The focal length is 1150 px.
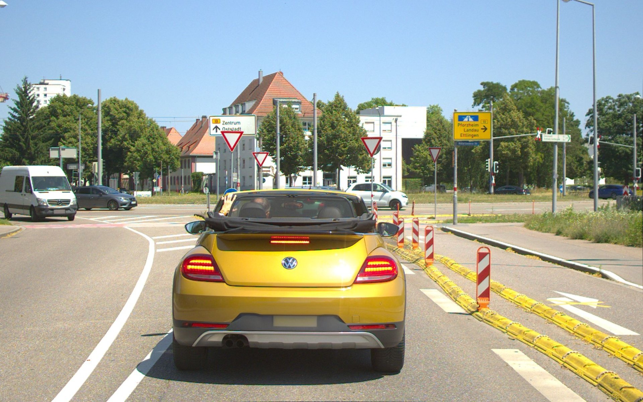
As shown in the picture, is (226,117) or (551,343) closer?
(551,343)

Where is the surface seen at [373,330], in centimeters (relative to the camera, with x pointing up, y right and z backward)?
(-93, 38, -806)

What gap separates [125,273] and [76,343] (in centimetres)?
854

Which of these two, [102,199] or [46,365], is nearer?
[46,365]

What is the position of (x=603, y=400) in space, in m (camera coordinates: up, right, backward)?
(-1.44, 2.03, -8.20)

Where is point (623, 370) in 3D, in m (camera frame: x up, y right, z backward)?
(-1.41, 2.49, -9.40)

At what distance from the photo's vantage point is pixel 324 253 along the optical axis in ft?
27.3

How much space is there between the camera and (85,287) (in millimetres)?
16932

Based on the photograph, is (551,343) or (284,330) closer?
(284,330)

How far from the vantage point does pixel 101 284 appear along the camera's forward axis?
17.2 m

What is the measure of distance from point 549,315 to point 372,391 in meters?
5.28

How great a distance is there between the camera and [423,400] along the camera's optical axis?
7915 mm

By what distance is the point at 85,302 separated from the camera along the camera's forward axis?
14796 millimetres

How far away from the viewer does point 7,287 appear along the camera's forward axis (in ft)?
56.2

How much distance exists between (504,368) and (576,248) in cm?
1692

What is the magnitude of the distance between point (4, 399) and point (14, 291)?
8710 millimetres

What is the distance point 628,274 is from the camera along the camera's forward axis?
1886cm

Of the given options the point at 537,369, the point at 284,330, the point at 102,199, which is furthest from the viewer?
the point at 102,199

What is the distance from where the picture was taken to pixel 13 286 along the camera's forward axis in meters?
17.3

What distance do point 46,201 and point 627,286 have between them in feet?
128

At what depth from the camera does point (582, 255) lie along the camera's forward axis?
23.5 metres

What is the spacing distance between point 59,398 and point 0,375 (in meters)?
1.25

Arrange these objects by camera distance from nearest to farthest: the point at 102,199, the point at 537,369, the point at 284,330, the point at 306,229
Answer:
the point at 284,330, the point at 306,229, the point at 537,369, the point at 102,199
